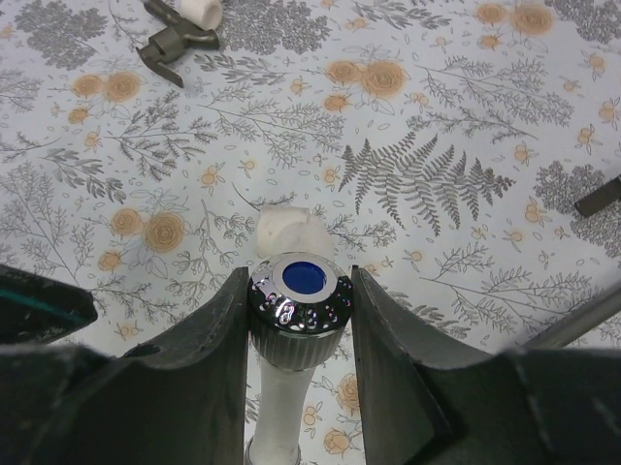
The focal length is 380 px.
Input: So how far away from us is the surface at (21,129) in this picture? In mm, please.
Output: 402mm
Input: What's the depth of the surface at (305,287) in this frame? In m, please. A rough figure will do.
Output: 0.13m
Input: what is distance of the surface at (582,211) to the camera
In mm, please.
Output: 303mm
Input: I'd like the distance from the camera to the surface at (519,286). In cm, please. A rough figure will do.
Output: 31cm
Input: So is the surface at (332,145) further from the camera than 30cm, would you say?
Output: yes
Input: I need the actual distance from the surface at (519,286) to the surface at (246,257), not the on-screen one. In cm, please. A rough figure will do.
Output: 23cm
